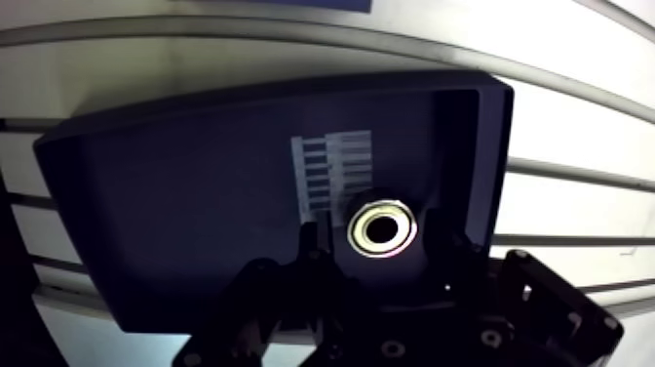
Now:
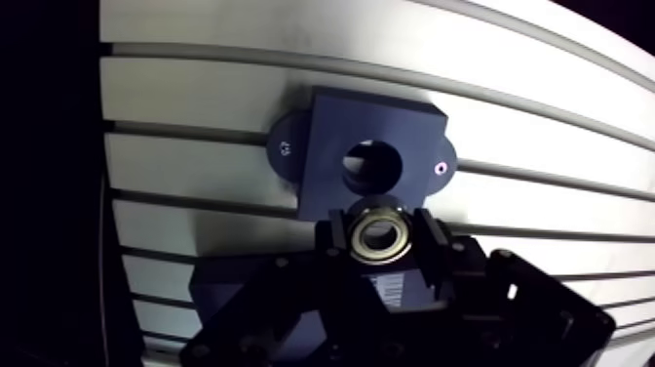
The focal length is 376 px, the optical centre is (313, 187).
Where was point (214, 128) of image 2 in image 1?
out of view
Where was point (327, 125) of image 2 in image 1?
out of view
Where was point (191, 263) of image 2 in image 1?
hidden
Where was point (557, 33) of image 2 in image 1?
out of view
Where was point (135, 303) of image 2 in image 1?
[14, 209]
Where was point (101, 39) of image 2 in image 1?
out of view
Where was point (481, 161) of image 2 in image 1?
out of view
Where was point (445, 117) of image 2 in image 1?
out of view
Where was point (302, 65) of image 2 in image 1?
out of view
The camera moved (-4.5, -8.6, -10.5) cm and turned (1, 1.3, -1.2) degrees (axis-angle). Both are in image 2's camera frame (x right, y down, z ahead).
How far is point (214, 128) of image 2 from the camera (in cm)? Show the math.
In image 1: out of view, so can't triangulate
Depth ≈ 21.8 cm
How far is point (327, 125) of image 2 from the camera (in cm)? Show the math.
In image 1: out of view, so can't triangulate
Depth ≈ 19.5 cm
